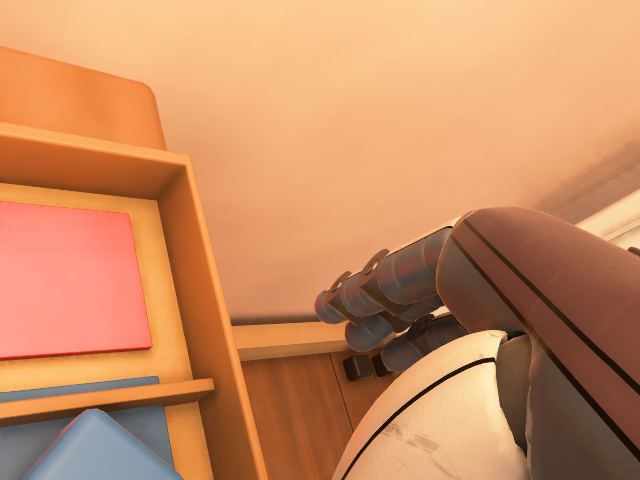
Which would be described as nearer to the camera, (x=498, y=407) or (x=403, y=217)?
(x=498, y=407)

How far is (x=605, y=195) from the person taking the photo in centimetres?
120.8

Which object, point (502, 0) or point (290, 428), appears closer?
point (502, 0)

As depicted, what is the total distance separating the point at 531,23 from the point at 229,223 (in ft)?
1.54

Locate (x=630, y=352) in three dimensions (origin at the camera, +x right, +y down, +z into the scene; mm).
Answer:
(33, 12, 60)

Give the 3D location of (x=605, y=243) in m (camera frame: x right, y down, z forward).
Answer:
(0.045, 0.001, 0.089)

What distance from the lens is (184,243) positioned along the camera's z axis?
11.84 inches

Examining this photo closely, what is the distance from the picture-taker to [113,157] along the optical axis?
0.28 metres

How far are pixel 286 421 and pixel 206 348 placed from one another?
3.453ft

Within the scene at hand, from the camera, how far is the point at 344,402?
1.40 meters

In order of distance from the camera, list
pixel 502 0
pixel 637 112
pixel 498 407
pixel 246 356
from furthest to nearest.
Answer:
1. pixel 246 356
2. pixel 637 112
3. pixel 502 0
4. pixel 498 407

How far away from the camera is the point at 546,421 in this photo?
63mm

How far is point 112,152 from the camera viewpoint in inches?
10.97

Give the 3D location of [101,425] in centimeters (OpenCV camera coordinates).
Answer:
(-8.0, 6.8, 20.8)

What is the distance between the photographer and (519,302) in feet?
0.27

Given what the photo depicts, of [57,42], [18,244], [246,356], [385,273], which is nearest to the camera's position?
[385,273]

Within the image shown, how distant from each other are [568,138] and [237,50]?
605 millimetres

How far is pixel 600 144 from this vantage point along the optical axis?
96.2 centimetres

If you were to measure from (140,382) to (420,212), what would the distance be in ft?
2.59

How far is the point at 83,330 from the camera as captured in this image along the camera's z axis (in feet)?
0.84

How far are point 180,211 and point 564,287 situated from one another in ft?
0.84

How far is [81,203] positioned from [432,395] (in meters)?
0.26

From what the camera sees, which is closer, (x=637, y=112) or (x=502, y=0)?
(x=502, y=0)
